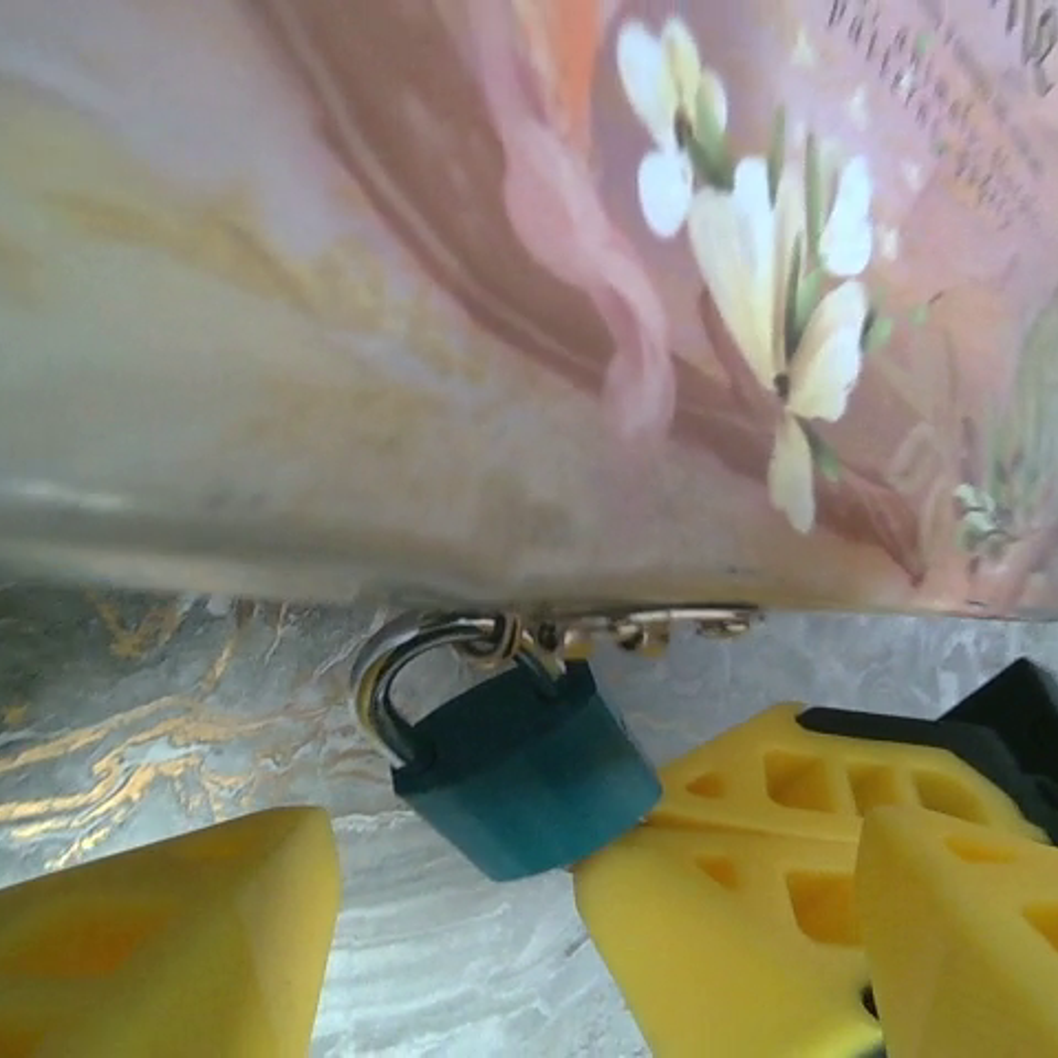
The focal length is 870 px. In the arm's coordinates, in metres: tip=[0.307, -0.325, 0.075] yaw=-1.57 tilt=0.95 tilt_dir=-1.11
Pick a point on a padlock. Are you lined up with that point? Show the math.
Padlock: at (525, 772)
Spot straight below the gripper: (502, 822)
Offset right in the image ≈ 0.000 m
Offset up in the image ≈ 0.007 m
Image right, in the arm's axes = (cos(yaw), sin(yaw)) = (cos(-1.57), sin(-1.57)) = (0.001, -1.000)
Image up, in the arm's axes = (-sin(yaw), cos(yaw)) = (1.000, 0.001)
Move = offset right * image right + offset up * image up = 0.000 * (0.001, -1.000) + 0.007 * (1.000, 0.001) = (0.007, 0.000) m
Target = tip + move = (0.307, -0.325) + (0.007, 0.000) = (0.314, -0.325) m
Length of the move = sqrt(0.007^2 + 0.000^2) = 0.007 m
Lined up (within 0.02 m)? 0.007 < 0.02, so yes
